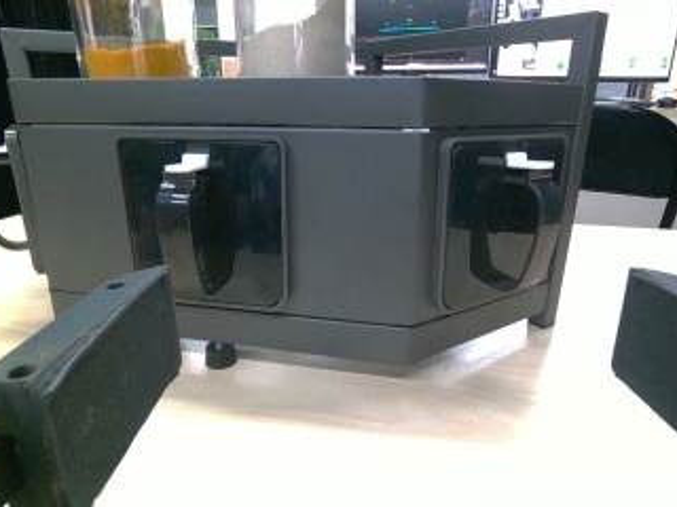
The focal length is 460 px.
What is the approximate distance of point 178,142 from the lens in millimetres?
174

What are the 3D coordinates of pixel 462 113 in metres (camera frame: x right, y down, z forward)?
(0.043, -0.049, 0.158)

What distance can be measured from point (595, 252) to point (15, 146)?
371 mm

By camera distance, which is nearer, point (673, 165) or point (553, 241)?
point (553, 241)

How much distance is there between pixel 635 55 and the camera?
1.542 meters

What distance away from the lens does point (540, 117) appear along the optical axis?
7.10 inches

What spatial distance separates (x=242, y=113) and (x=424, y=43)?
15.5cm

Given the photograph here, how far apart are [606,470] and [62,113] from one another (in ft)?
0.782

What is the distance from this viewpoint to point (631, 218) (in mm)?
847

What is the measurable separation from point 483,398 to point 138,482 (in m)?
0.121

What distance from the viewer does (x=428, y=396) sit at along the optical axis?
17.7 cm

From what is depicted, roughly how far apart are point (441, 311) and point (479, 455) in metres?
0.053

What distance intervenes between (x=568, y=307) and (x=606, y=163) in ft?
2.267

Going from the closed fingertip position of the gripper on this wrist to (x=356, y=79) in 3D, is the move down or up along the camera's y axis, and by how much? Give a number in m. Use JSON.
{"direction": "up", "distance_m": 0.064}

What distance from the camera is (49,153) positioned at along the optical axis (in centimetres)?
19.6

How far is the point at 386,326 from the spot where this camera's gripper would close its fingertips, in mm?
65

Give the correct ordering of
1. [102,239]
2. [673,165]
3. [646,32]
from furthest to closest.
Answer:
[646,32] → [673,165] → [102,239]

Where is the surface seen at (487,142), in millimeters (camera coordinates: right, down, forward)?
(54, -40, 165)

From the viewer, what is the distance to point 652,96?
1.581 meters

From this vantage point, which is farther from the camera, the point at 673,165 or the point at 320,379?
the point at 673,165

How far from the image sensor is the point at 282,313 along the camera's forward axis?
18.6 cm

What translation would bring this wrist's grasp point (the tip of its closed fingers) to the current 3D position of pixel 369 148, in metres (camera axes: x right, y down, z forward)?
(-0.002, -0.042, 0.045)

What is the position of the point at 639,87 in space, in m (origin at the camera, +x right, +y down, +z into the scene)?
(1.070, -0.590, 1.591)

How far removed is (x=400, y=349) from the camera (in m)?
0.174

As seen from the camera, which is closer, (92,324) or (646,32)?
(92,324)

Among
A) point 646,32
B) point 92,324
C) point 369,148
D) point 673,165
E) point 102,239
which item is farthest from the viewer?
point 646,32

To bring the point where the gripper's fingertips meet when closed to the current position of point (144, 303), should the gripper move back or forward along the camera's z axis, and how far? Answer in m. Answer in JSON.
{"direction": "back", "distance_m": 0.028}
